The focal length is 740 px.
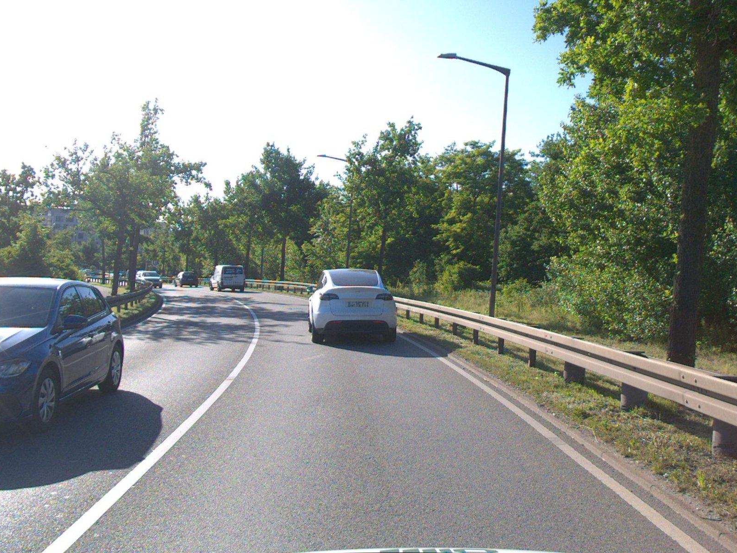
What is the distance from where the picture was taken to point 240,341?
17.0m

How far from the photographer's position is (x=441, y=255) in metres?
65.4

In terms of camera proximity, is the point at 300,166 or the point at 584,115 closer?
the point at 584,115

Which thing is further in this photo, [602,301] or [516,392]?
[602,301]

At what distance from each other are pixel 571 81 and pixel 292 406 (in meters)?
5.78

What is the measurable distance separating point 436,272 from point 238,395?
46.9 meters

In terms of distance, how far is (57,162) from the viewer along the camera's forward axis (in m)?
28.0

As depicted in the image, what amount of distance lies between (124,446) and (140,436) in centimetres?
36

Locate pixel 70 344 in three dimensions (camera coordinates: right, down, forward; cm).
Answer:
(-311, 68, 792)

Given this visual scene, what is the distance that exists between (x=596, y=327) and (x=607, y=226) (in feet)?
14.0

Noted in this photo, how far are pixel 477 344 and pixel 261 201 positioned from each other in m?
39.4

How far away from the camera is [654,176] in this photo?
1749cm

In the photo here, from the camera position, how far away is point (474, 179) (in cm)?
5527

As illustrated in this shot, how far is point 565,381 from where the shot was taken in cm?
966

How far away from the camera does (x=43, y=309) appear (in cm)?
1021

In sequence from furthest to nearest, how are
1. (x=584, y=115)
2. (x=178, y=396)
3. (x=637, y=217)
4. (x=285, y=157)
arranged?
(x=285, y=157), (x=584, y=115), (x=637, y=217), (x=178, y=396)

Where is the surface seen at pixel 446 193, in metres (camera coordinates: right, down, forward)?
(6.13, -6.21, 58.48)

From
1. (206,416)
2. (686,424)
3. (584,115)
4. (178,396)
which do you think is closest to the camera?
(686,424)

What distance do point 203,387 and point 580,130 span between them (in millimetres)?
13484

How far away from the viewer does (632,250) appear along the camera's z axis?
18.5 meters

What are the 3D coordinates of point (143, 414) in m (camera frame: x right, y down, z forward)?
(-2.41, 1.42, 8.09)

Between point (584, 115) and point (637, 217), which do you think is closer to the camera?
point (637, 217)

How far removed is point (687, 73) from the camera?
326 inches
